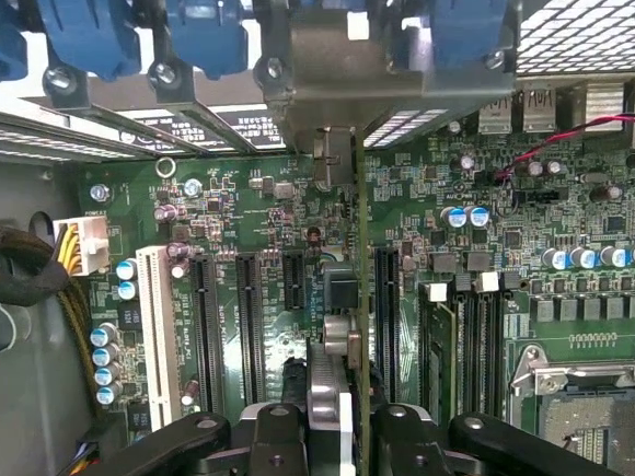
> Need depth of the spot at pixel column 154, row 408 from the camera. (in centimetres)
18.5 centimeters
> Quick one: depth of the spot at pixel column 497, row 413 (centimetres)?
20.0 centimeters
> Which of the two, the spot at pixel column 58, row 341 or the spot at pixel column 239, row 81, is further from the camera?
the spot at pixel column 58, row 341
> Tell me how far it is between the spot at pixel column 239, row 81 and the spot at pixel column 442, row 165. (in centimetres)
12.8 centimeters
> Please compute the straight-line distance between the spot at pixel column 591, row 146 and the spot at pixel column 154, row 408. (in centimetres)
21.9 centimeters
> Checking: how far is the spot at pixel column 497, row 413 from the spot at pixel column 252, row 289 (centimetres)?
12.7 centimeters
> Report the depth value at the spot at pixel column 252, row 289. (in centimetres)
19.1 centimeters
